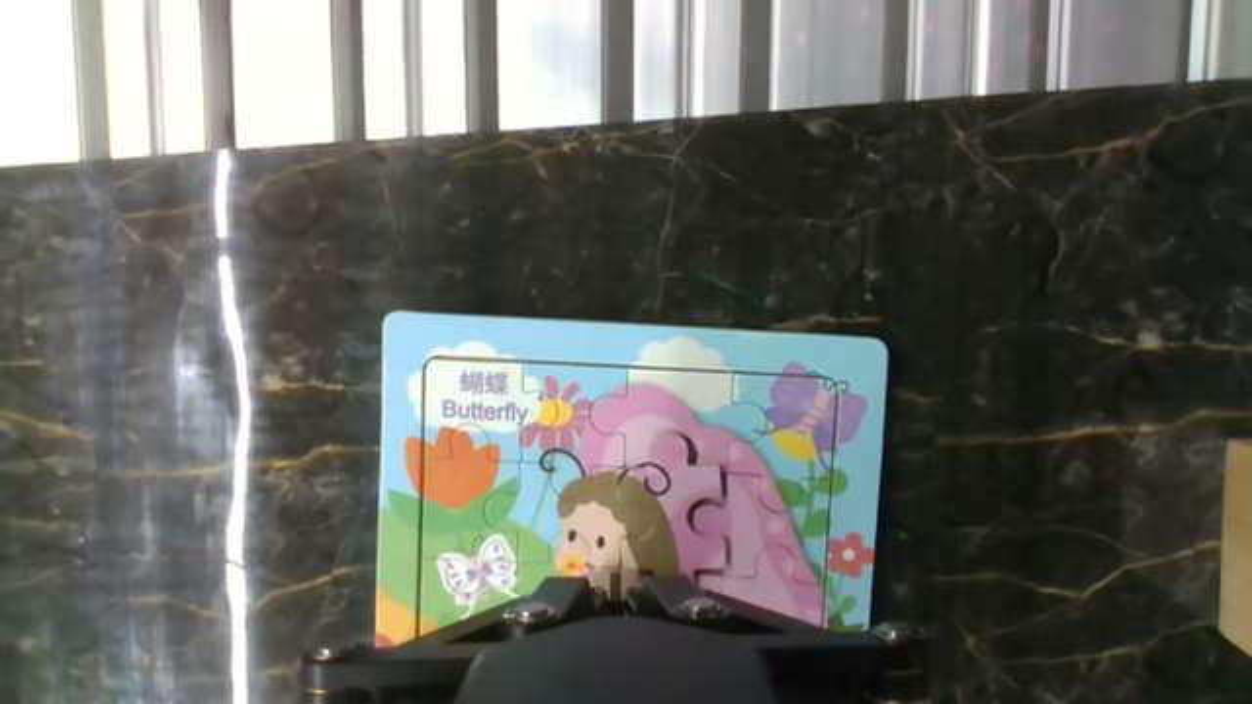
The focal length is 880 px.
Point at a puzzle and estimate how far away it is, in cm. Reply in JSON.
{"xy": [615, 452], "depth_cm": 26.0}
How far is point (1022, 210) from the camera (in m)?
0.25
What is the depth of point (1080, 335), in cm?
25.3
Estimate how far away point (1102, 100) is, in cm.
24.6
